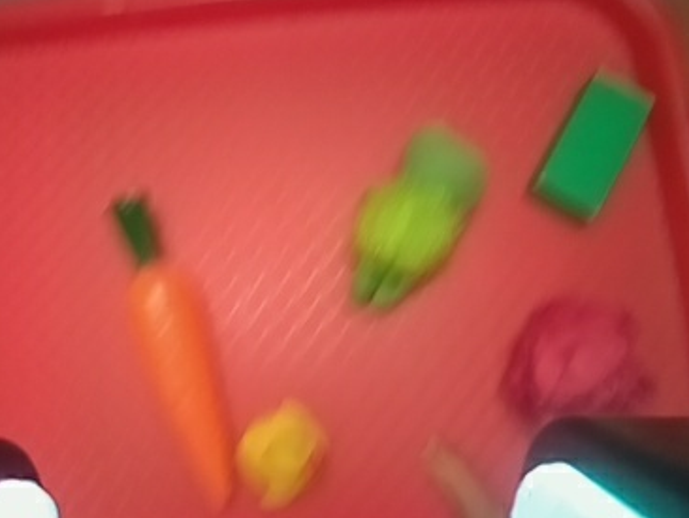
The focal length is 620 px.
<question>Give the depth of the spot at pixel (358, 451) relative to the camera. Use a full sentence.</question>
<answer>The estimated depth of the spot at pixel (358, 451) from the camera is 258 mm.</answer>
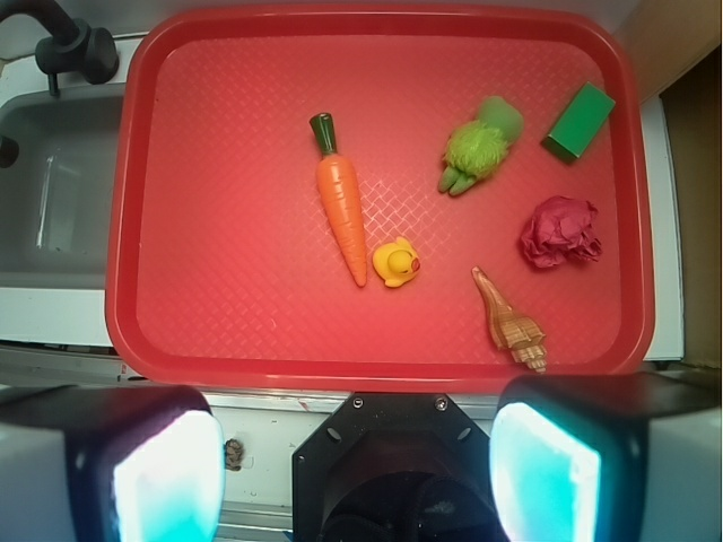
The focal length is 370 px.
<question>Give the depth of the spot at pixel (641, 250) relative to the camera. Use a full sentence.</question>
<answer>The estimated depth of the spot at pixel (641, 250) from the camera is 263 mm.</answer>
